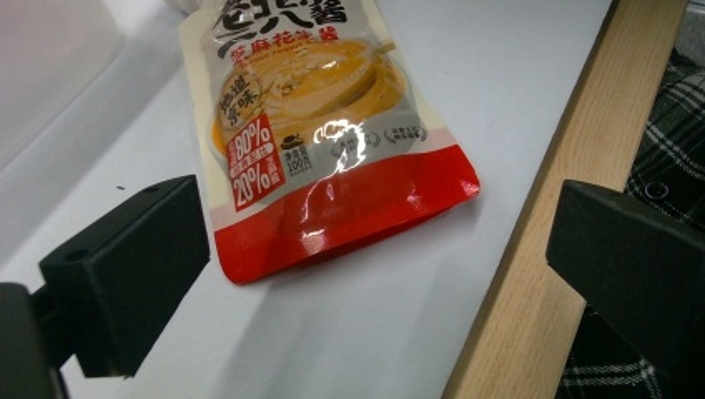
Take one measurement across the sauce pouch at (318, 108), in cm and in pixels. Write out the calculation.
Actual span ~ 8.6 cm
Edge pixels: (201, 150), (407, 78)
Apparent span = sqrt((407 - 201)**2 + (150 - 78)**2) = 218 px
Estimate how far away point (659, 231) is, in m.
0.062
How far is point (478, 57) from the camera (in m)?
0.154
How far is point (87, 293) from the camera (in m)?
0.057
